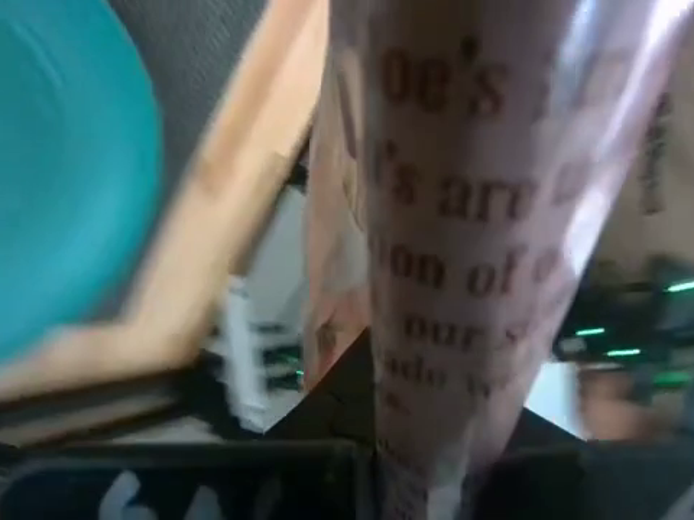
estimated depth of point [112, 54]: 0.23 m.
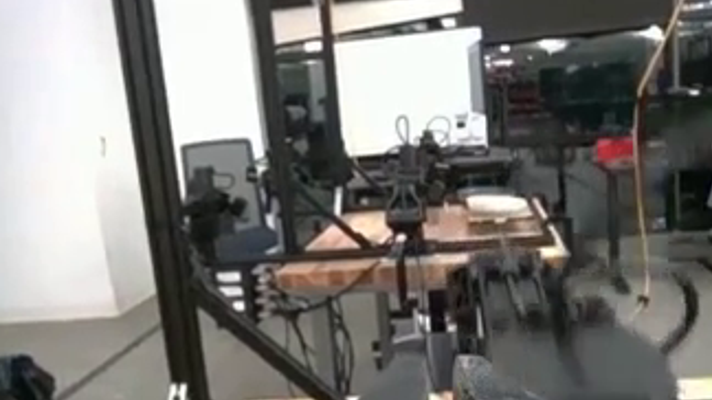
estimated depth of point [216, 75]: 4.04 m.
